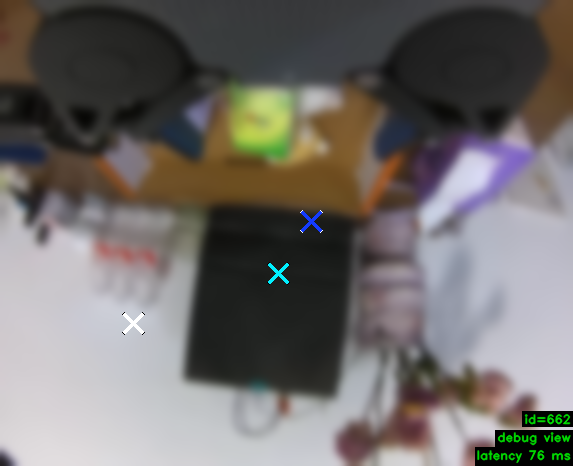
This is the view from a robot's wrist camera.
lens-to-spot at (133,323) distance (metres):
0.489
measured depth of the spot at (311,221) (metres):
0.459
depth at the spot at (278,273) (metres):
0.431
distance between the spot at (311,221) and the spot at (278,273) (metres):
0.105
